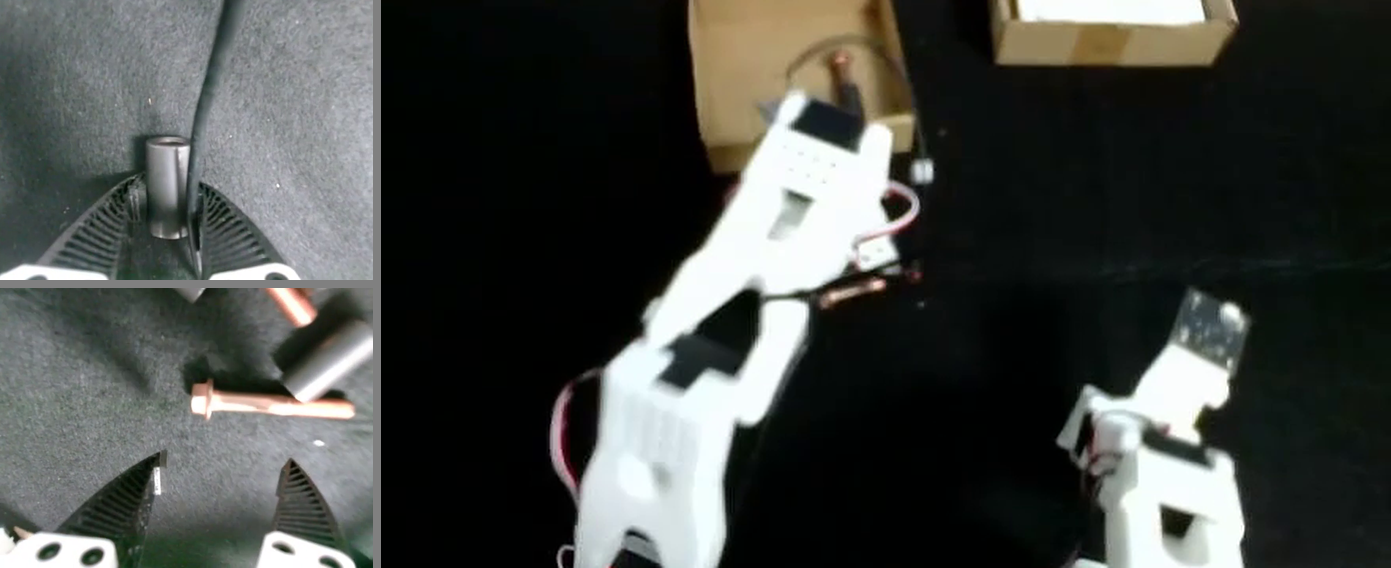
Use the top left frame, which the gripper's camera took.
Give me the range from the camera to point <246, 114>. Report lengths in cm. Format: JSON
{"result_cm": 11.0}
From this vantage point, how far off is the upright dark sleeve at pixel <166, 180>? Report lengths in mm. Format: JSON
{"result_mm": 105}
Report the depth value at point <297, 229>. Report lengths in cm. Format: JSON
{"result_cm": 11.3}
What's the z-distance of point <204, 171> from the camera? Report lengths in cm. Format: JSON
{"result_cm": 11.4}
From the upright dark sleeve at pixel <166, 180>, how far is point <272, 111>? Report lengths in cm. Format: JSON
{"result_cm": 4.5}
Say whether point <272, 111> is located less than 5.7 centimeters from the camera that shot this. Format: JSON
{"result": false}
